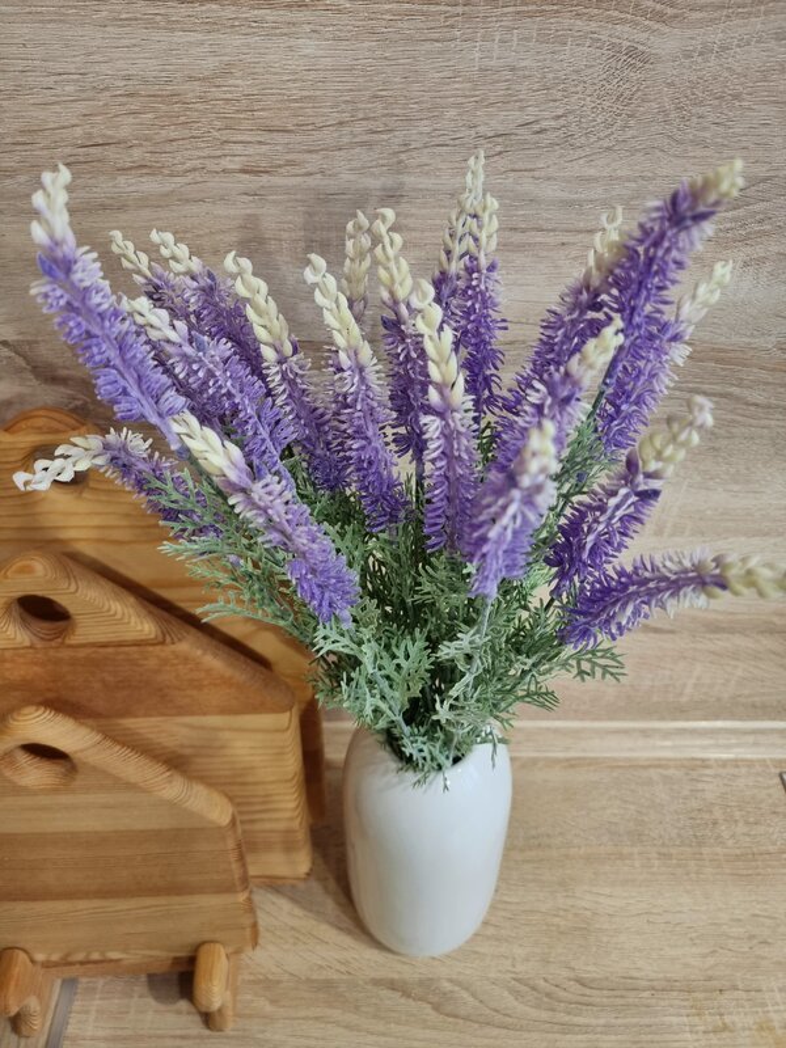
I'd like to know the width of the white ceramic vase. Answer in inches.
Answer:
Somewhere near 3.5 inches.
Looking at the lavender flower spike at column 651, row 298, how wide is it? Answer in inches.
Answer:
1.3 inches, roughly.
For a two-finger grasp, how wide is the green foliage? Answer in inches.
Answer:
Maybe 9.6 inches.
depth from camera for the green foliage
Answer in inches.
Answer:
Approximately 30.4 inches.
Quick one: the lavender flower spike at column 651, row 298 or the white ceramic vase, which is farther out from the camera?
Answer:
The more distant is the white ceramic vase.
